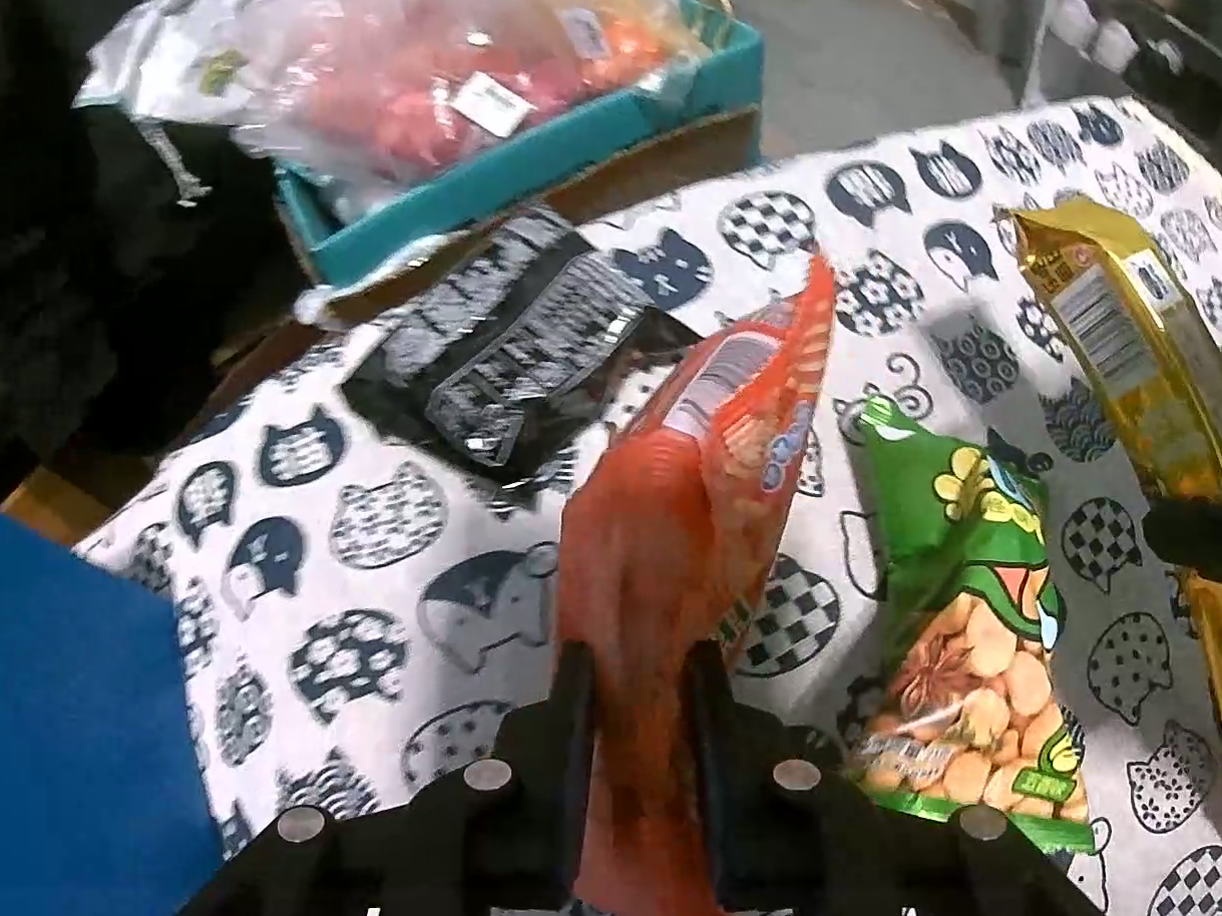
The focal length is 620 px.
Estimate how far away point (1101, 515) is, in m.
0.18
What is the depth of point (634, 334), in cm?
19.0
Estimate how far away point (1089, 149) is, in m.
0.24
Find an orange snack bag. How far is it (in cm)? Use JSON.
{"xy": [675, 525], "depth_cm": 11.2}
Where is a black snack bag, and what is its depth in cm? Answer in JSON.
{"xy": [513, 349], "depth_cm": 19.0}
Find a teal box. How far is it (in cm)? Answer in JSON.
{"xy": [546, 154], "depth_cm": 33.6}
